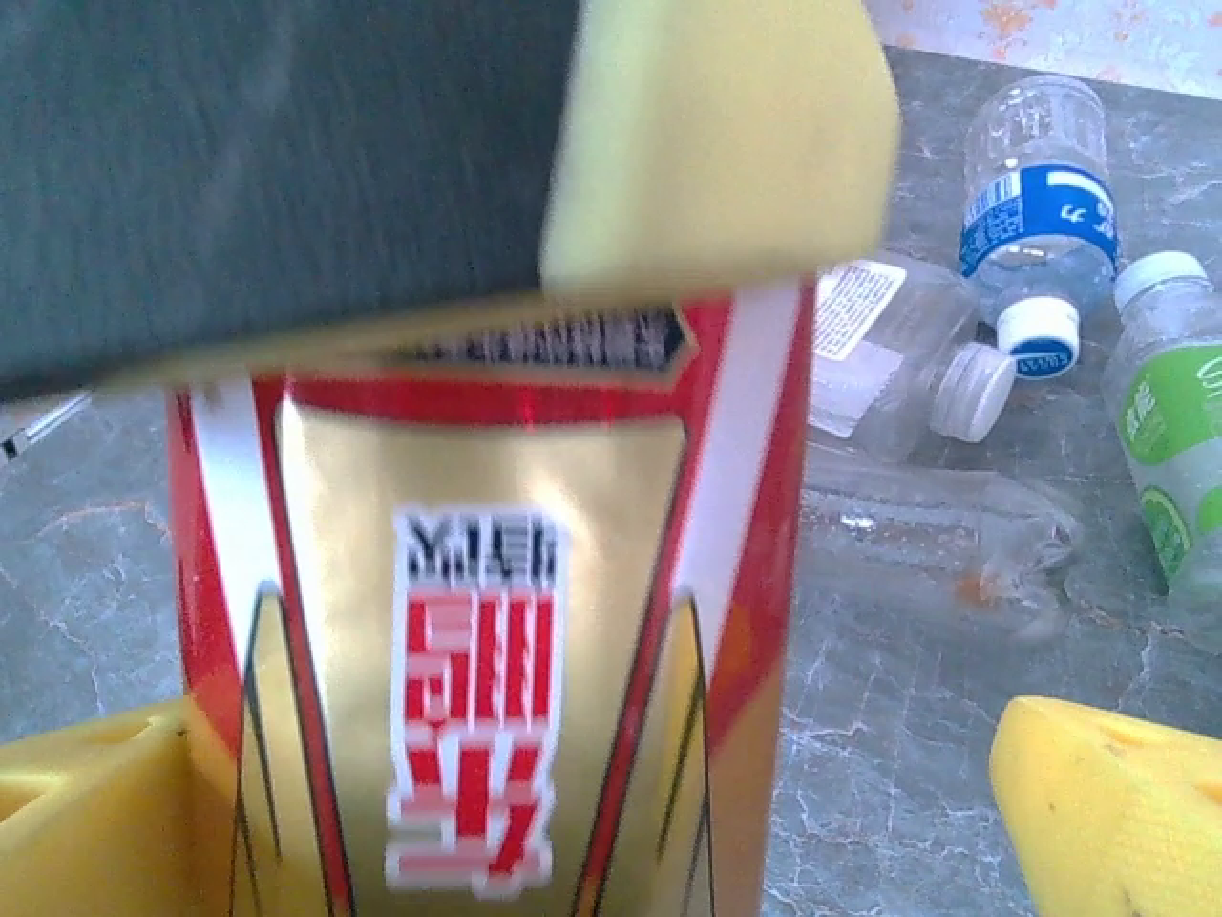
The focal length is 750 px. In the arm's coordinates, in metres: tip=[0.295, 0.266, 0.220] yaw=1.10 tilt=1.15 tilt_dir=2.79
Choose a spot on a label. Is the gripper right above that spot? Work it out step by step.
Label: at (478, 669)
Going straight down, the gripper lands at: (621, 733)
Gap right in the picture ≈ -0.001 m
Gap up in the picture ≈ -0.006 m (as if seen from straight overhead; perspective puts the point's pixel above the landing spot)
Picture right, in the arm's axes = (cos(yaw), sin(yaw)) = (cos(1.10), sin(1.10)) = (0.454, 0.891)
Picture up, in the arm's axes = (-sin(yaw), cos(yaw)) = (-0.891, 0.454)
Move = gap right × picture right + gap up × picture up = -0.001 × (0.454, 0.891) + (-0.006) × (-0.891, 0.454) = (0.005, -0.004) m
Target = tip + move = (0.295, 0.266) + (0.005, -0.004) = (0.300, 0.262) m
Distance to move = √(0.005² + (-0.004)²) = 0.006 m
Lined up (within 0.02 m)? 0.006 < 0.02, so yes
